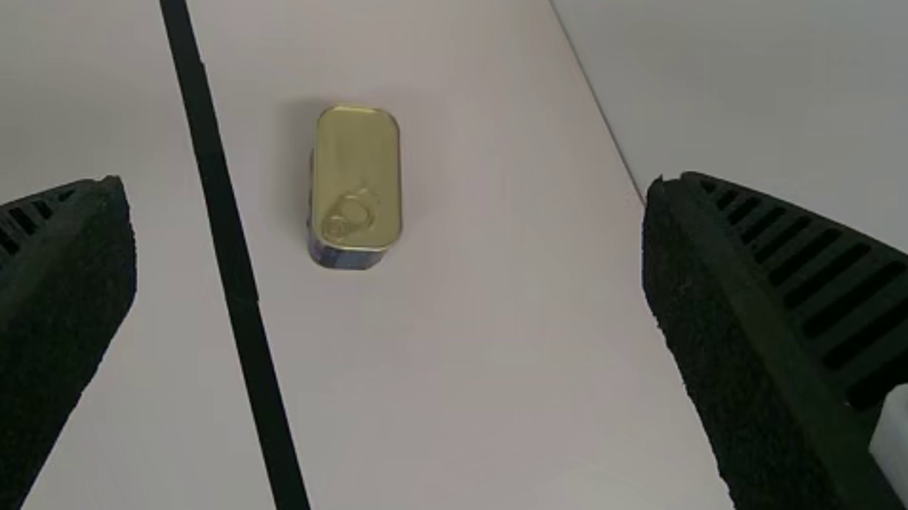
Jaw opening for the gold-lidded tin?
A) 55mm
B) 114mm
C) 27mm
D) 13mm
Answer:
A) 55mm
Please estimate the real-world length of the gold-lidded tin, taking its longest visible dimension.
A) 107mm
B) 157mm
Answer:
A) 107mm
